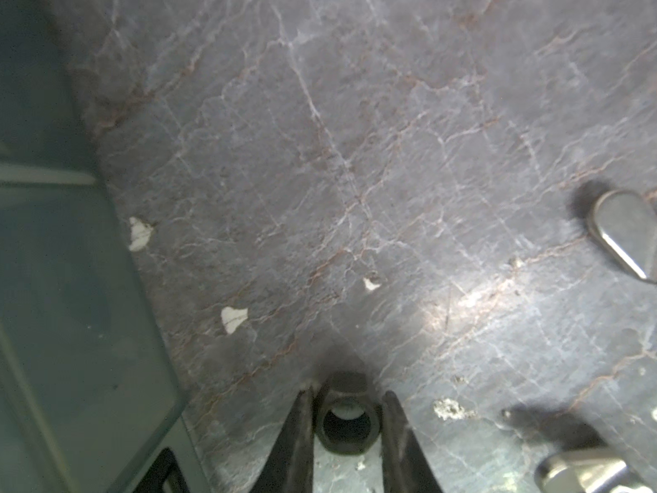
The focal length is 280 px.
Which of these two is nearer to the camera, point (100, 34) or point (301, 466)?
point (301, 466)

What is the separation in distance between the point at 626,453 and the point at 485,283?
0.084 meters

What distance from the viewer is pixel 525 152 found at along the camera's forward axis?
3.35 inches

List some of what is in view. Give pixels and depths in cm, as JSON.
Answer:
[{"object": "black hex nut", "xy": [347, 424], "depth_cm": 9.7}]

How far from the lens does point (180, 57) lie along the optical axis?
0.294 feet

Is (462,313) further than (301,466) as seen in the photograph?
Yes

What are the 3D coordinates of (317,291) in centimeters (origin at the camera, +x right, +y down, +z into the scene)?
(-0.3, 1.4, 9.8)

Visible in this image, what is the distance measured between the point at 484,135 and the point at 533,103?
0.057 ft

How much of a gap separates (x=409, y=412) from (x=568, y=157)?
0.097m

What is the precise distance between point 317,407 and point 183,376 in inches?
1.99

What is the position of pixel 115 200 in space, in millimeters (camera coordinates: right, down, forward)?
(-70, -14, 97)

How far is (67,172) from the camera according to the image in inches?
3.22

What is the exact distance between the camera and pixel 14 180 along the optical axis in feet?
0.222

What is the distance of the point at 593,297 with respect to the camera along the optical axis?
90 mm

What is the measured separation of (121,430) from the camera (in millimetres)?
76

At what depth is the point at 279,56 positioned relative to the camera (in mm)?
87

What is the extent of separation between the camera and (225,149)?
93 mm
